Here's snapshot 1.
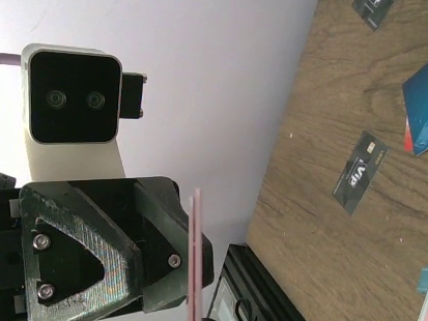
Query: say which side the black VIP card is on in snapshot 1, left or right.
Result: right
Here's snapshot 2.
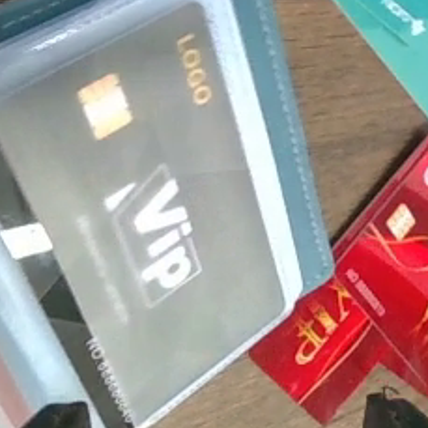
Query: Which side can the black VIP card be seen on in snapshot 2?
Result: left
